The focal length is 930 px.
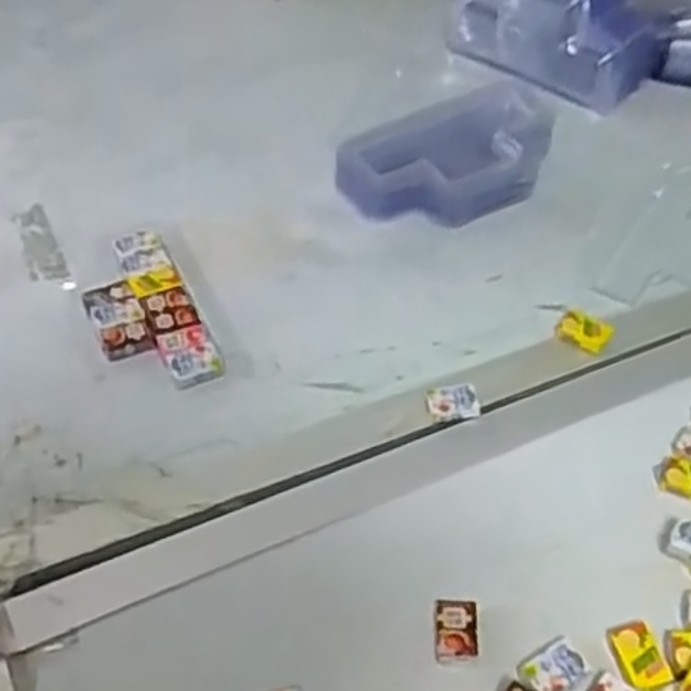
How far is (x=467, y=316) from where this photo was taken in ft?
1.66

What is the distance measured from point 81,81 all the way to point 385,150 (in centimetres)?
24.6

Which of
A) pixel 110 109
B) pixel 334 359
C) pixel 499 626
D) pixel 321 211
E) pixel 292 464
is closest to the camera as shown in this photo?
pixel 499 626

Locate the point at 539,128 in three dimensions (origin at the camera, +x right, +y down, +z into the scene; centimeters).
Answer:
(12.3, -13.6, 59.8)

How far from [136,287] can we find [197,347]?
6.2 cm

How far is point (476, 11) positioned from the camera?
682 mm

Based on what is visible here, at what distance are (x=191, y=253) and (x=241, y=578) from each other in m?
0.22

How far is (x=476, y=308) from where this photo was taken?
0.51 m

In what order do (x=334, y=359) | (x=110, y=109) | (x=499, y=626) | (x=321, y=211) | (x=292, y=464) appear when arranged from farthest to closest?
1. (x=110, y=109)
2. (x=321, y=211)
3. (x=334, y=359)
4. (x=292, y=464)
5. (x=499, y=626)

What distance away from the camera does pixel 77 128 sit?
647mm

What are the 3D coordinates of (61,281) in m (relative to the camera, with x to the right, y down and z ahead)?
(-0.157, -0.035, 0.526)

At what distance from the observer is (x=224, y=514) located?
1.362 feet

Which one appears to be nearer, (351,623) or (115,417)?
(351,623)

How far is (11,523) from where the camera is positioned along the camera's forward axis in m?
0.42

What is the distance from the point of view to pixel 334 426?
452 millimetres

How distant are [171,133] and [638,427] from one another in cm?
37.2

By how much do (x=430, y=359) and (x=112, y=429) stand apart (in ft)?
0.55

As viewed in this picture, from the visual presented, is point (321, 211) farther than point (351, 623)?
Yes

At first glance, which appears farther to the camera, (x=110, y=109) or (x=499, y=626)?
(x=110, y=109)

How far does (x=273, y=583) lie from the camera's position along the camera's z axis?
39.3 cm

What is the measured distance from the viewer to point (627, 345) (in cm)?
48.9

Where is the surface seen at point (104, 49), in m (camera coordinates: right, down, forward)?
(-0.181, -0.221, 0.726)

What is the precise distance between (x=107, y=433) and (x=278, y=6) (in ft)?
1.46
